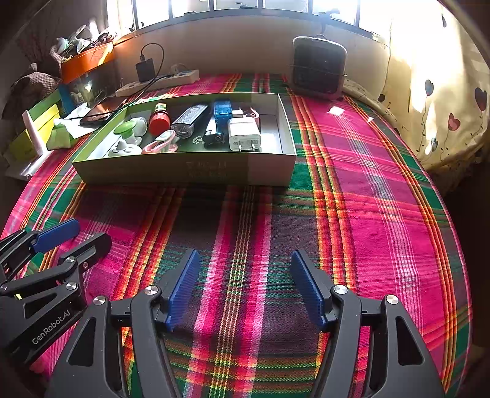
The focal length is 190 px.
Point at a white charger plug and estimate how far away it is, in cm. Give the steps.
Pixel: (244, 133)
Edges: (228, 133), (260, 133)
Apparent span = 260 − 228 = 32 px
True span ≈ 3.3 cm
Distance = focal length × true span / apparent span = 190 × 3.3 / 32 = 19.6 cm
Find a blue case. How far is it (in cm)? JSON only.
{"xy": [223, 112], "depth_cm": 20.4}
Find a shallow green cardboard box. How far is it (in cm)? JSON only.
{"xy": [184, 171], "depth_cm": 15.7}
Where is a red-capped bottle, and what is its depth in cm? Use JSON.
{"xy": [159, 121], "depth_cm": 20.3}
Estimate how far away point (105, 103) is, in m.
0.327
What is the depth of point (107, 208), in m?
0.153
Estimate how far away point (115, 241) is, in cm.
13.1
